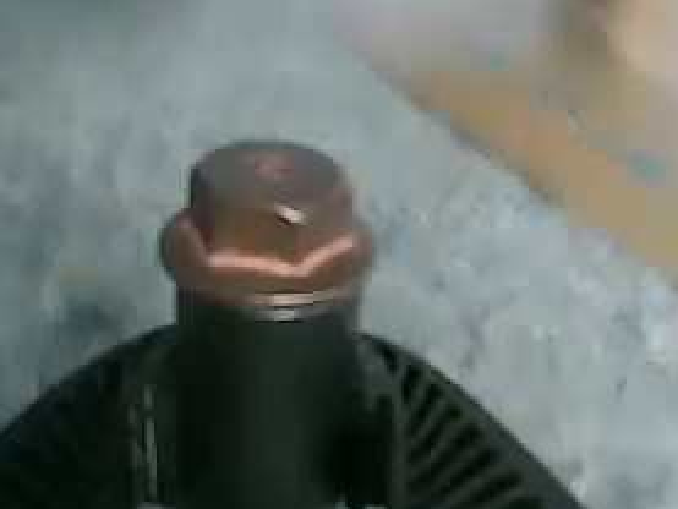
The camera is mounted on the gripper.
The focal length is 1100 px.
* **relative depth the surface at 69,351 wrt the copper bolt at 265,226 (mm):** 127
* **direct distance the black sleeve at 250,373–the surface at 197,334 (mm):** 6
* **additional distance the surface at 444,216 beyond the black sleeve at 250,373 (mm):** 169
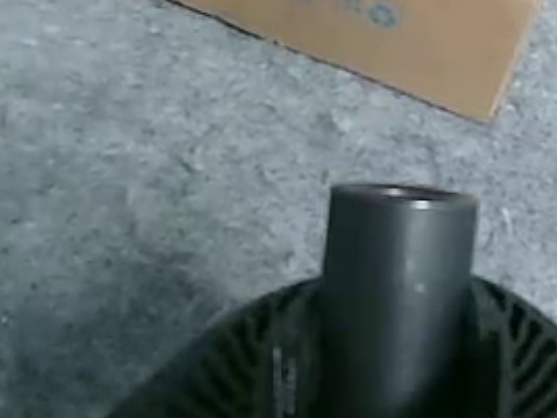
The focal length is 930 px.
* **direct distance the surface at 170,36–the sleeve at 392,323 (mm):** 177
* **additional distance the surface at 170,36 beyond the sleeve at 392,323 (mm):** 158
